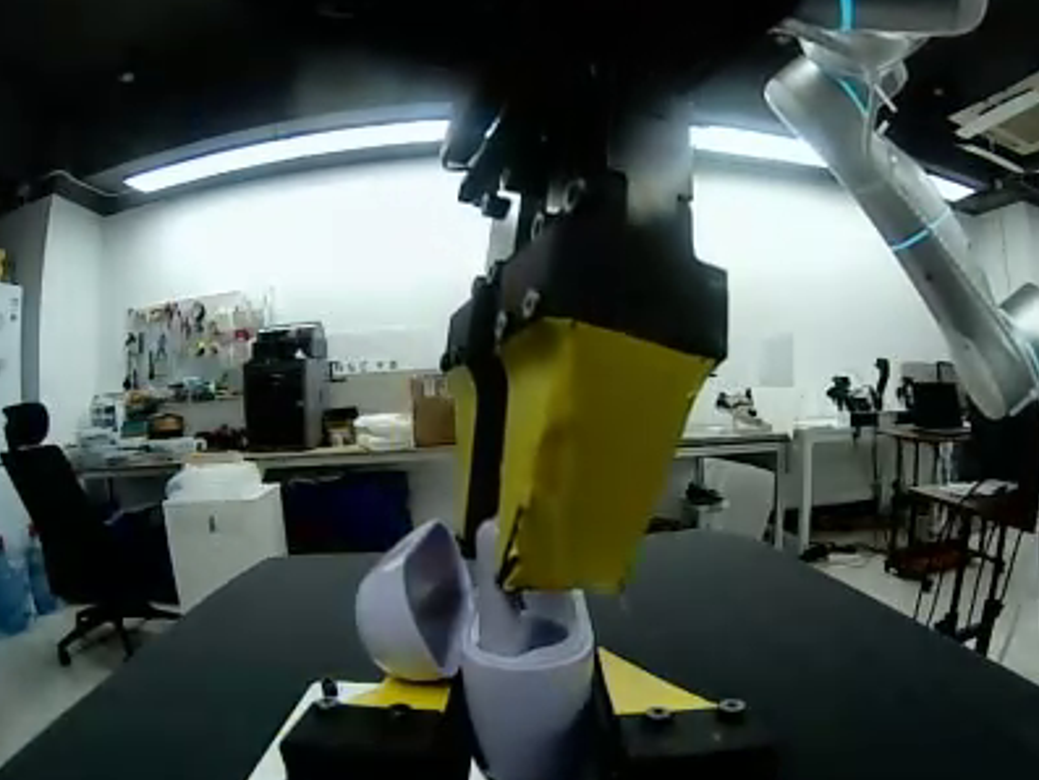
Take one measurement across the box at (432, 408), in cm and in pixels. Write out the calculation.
True size ≈ 32.7 cm
Opposite edges: (430, 375), (435, 445)
Size in pixels = √((435 − 430)² + (445 − 375)²) = 70 px
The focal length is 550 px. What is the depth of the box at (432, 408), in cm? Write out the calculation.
Depth = focal length × true size ÷ size in pixels = 550 × 32.7 ÷ 70 = 256.9 cm
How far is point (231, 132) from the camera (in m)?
2.450
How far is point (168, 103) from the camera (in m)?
2.350
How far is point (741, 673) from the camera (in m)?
0.364
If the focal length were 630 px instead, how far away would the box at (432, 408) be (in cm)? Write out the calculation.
Depth = focal length × true size ÷ size in pixels = 630 × 32.7 ÷ 70 = 294.3 cm
